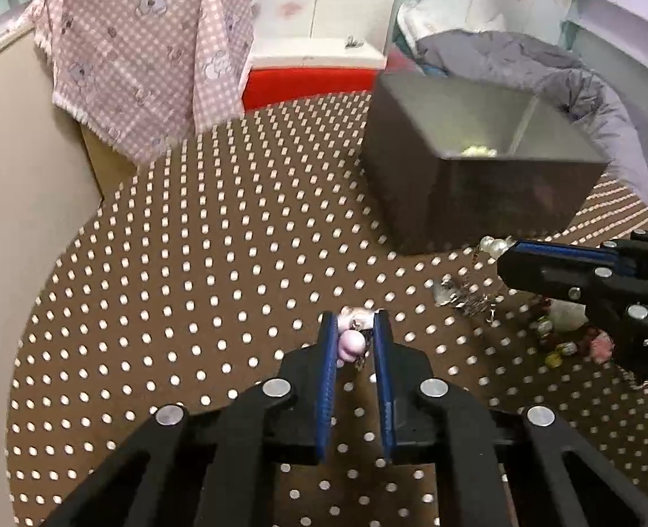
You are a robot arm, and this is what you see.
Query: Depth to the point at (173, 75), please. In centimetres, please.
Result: 73 cm
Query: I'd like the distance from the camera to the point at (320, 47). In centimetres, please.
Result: 127 cm
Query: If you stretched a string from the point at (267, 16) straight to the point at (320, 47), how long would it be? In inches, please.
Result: 12 in
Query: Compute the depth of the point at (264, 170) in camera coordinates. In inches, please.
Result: 9 in
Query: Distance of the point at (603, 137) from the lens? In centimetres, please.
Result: 66 cm
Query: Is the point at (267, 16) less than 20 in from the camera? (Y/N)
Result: N
